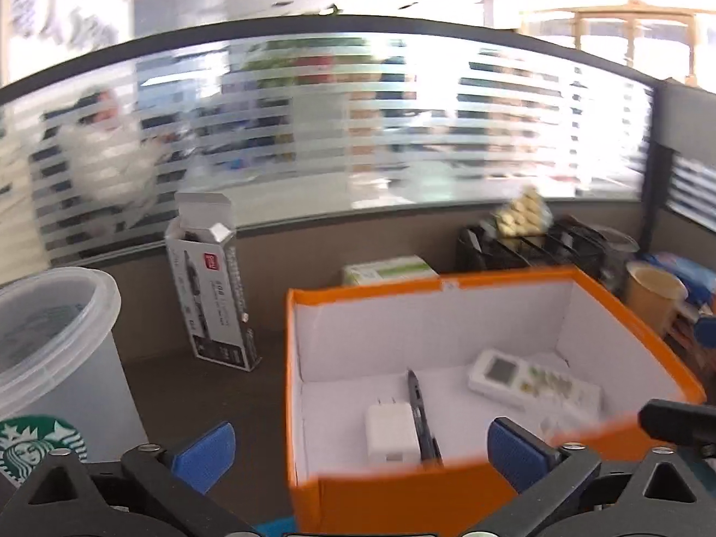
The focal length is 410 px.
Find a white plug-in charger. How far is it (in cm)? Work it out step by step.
Position in the image: (390, 429)
Edge pixels: (366, 436), (416, 432)
Apparent size = √((416 - 366)² + (436 - 432)²) = 50 px
Actual size ≈ 3.9 cm
Distance from the camera = focal length × actual size / apparent size = 410 × 3.9 / 50 = 32.0 cm
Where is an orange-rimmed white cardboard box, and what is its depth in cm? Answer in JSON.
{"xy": [354, 345], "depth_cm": 37.8}
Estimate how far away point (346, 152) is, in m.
0.401
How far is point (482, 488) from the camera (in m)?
0.201
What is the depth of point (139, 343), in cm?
42.6
